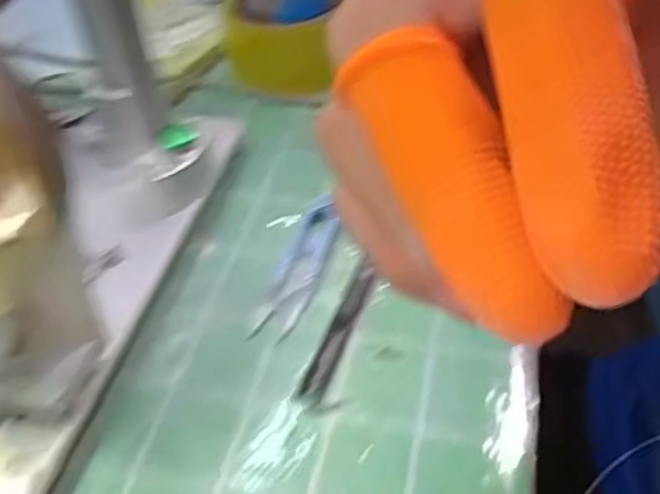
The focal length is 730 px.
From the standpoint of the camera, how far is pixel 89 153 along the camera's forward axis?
43.8 centimetres

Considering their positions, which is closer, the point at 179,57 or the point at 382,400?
the point at 382,400

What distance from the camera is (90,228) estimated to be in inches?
16.94

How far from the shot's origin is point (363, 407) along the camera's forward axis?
0.327 metres

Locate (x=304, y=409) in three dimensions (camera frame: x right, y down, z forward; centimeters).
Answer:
(-1.2, 7.3, 32.6)

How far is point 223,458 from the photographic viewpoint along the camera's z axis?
1.025 feet

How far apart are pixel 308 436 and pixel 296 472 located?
0.058 ft

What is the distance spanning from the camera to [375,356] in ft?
1.141

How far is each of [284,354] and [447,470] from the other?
3.77 inches

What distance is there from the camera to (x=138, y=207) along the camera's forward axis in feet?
1.403

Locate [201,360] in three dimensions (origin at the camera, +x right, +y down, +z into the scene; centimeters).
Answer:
(-6.2, 5.5, 35.0)

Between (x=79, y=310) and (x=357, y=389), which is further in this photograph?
(x=357, y=389)

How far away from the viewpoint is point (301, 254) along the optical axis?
406 mm

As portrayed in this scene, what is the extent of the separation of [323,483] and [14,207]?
0.163 m

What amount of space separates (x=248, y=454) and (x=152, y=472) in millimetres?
42

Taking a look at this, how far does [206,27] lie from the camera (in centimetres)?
59.7

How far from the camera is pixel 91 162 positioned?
431 millimetres

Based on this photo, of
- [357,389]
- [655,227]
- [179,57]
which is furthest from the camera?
[179,57]

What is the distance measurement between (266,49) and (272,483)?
30.7 cm

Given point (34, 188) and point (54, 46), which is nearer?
point (34, 188)

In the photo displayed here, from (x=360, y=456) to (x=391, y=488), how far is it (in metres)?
0.019

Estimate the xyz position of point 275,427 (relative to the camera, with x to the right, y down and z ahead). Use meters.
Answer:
(-0.024, 0.081, 0.322)

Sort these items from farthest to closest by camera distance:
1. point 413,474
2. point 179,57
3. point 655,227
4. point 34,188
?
point 179,57
point 413,474
point 34,188
point 655,227
